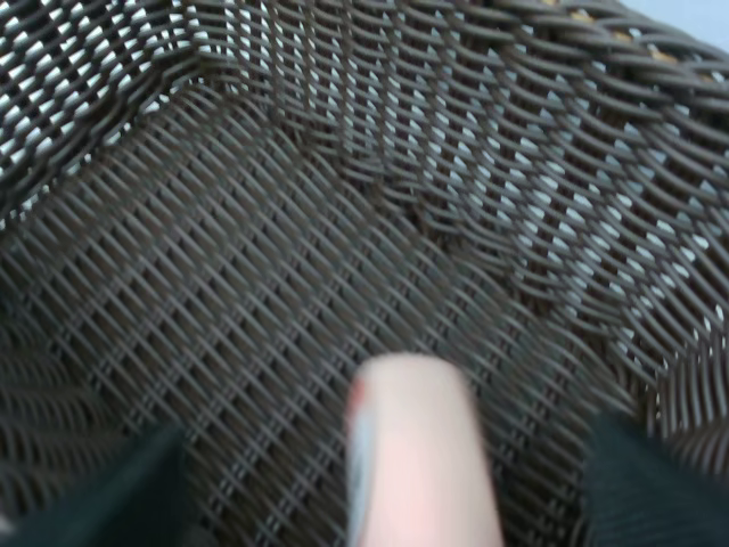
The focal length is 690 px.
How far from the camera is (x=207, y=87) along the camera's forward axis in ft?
1.130

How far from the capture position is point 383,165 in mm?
320
